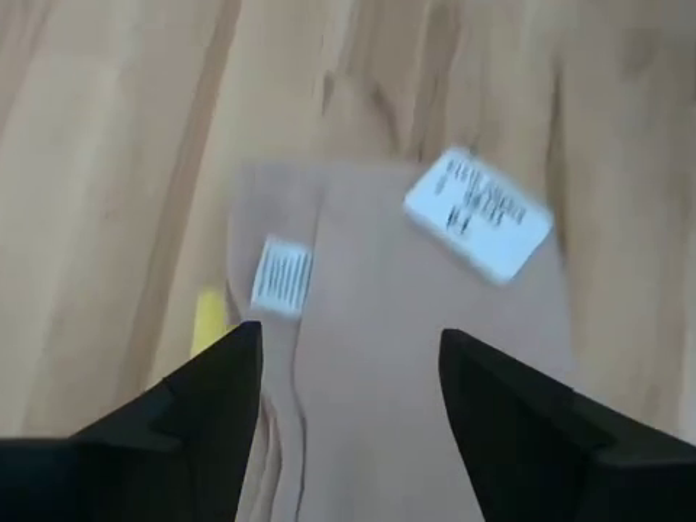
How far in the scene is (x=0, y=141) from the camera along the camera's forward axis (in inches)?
7.29

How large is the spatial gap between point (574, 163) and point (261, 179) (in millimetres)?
144

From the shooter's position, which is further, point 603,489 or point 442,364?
point 442,364

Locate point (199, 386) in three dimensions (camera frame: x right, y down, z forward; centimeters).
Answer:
(-2.3, 1.9, 7.1)

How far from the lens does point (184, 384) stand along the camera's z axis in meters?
0.070

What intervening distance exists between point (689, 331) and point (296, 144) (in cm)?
19.2

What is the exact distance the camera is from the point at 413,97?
21.7cm

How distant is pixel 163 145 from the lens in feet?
0.642

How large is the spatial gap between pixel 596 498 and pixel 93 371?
17.6 centimetres

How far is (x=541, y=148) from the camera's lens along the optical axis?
22.3 cm

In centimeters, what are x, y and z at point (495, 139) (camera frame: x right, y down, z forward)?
(6.6, -5.5, 22.0)

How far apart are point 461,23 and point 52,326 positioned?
226 mm

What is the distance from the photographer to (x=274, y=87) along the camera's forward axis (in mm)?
208

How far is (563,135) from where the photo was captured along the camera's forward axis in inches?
8.90

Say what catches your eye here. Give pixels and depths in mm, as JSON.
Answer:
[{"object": "towel", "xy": [424, 348], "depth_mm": 170}, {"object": "white tag", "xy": [477, 215], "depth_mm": 185}]

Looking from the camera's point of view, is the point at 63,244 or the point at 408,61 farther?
the point at 408,61

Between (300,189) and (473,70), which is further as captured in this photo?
(473,70)

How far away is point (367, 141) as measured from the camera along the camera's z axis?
210 millimetres
